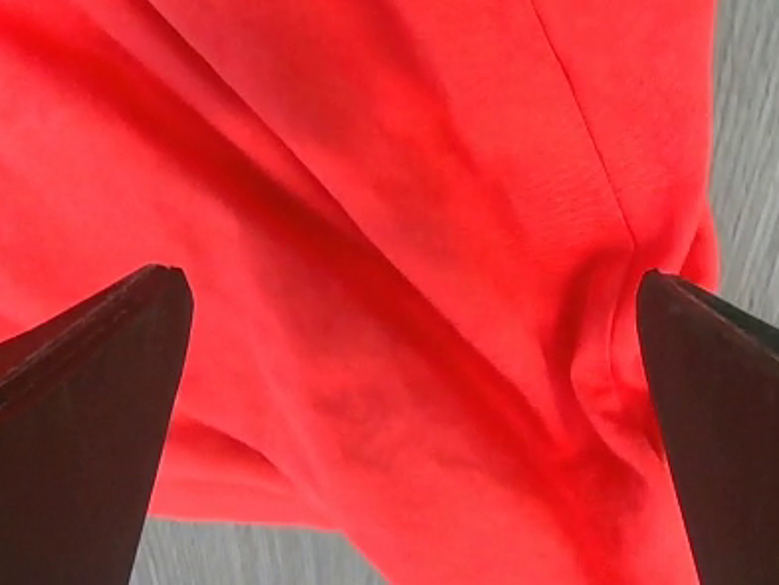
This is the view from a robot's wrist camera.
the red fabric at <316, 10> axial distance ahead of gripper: 6.2 centimetres
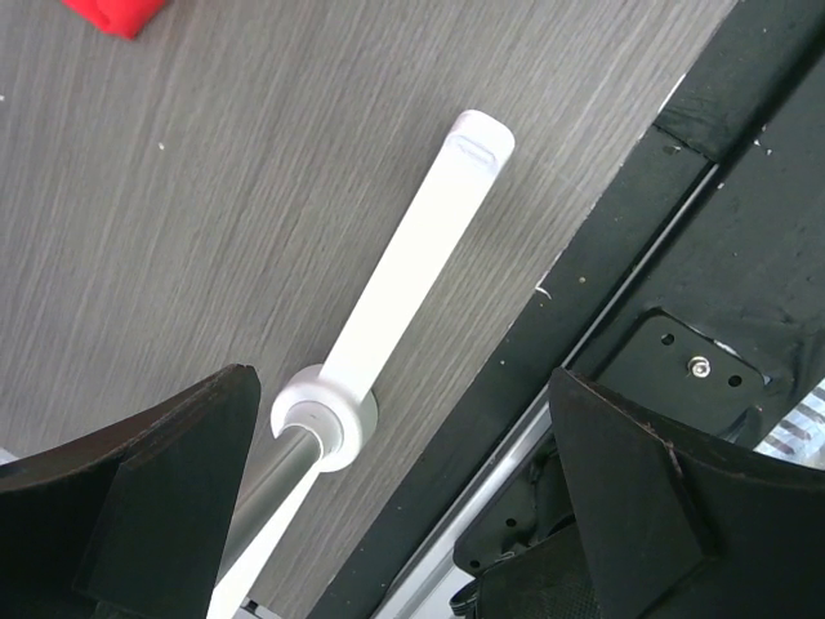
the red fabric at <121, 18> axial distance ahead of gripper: 19.0 centimetres
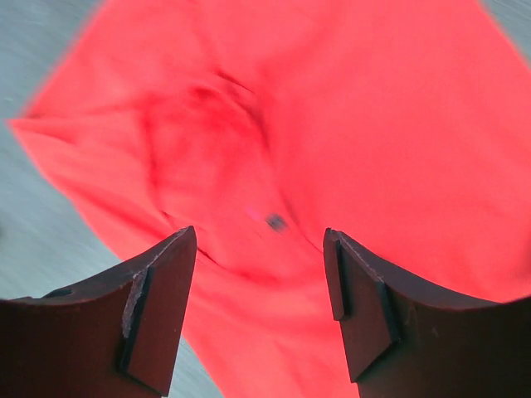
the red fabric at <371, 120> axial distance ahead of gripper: 19.9 centimetres
